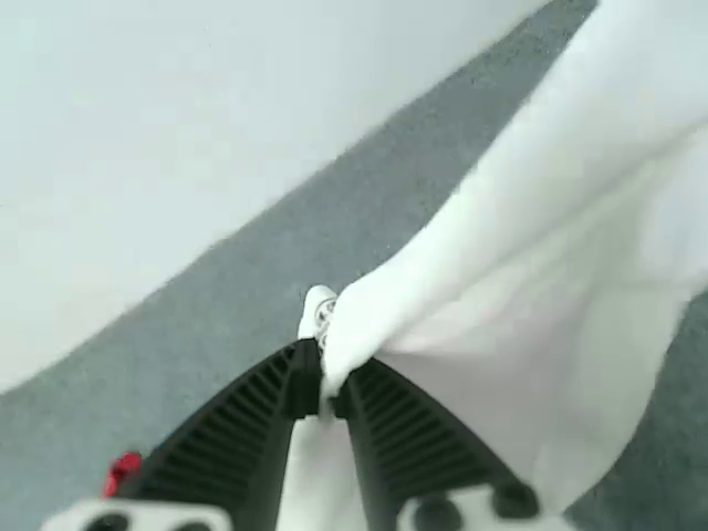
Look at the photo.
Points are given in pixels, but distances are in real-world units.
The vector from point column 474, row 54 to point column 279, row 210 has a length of 26.0 cm.
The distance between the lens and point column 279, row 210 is 53.3 cm.
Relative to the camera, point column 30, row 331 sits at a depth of 51.6 cm.
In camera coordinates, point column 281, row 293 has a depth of 47.5 cm.
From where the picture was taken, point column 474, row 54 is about 52.2 cm away.
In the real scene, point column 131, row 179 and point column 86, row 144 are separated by 4.9 cm, point to point.
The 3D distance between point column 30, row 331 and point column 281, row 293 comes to 27.0 cm.
